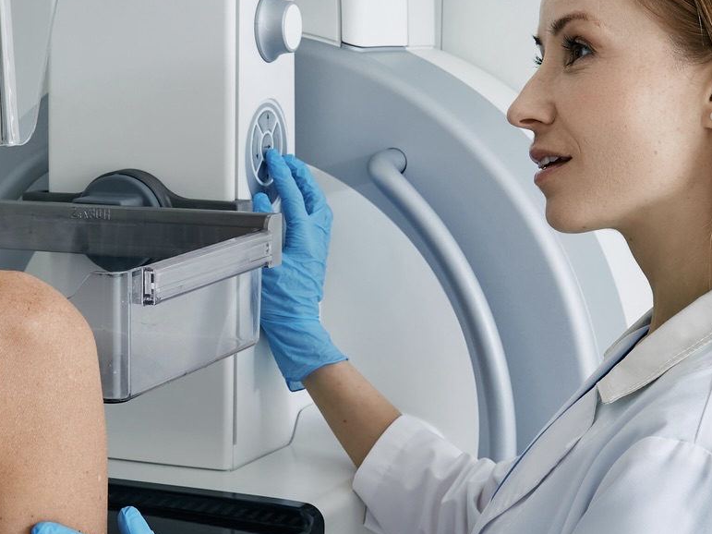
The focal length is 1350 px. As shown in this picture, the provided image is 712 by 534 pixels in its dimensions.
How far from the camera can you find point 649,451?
1000 millimetres

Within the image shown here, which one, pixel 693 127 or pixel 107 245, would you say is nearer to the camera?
pixel 693 127

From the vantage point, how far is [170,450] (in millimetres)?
1518

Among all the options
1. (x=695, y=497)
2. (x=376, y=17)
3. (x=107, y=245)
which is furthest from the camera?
(x=376, y=17)

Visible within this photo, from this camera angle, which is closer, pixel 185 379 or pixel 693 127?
pixel 693 127

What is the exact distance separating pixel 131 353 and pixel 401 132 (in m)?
0.59

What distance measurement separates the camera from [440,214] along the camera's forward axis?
63.6 inches

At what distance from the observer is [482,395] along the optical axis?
1.61 meters

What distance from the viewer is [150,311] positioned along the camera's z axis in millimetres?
1163

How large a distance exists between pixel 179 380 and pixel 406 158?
381 millimetres

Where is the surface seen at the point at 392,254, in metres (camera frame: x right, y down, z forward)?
(0.04, -0.01, 1.63)

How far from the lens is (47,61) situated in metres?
1.44

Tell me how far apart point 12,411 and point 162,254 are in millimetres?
581

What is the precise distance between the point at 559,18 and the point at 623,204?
6.8 inches

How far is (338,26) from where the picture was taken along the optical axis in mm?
1699

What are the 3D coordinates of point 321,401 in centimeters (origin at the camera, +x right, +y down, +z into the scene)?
(-4, 16, 158)

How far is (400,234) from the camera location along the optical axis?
5.34 feet

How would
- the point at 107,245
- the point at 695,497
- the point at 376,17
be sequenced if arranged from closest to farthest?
the point at 695,497 < the point at 107,245 < the point at 376,17

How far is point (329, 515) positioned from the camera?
142 cm

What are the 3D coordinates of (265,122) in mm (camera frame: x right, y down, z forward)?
(-104, -165, 1542)

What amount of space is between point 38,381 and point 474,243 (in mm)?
846

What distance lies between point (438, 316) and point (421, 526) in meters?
0.27

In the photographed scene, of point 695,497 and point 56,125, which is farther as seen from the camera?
point 56,125
